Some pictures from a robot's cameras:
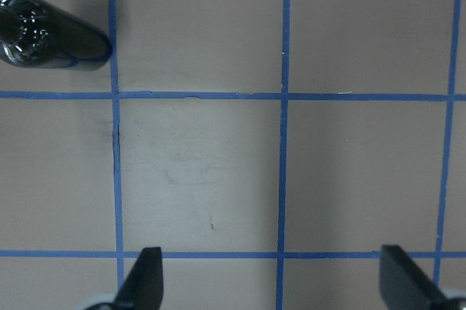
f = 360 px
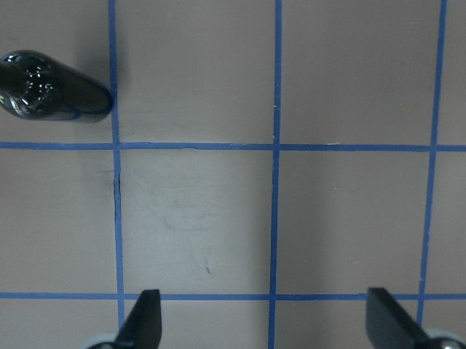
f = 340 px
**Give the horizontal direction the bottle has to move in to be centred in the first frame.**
Right.

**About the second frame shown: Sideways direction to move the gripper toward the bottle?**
Left.

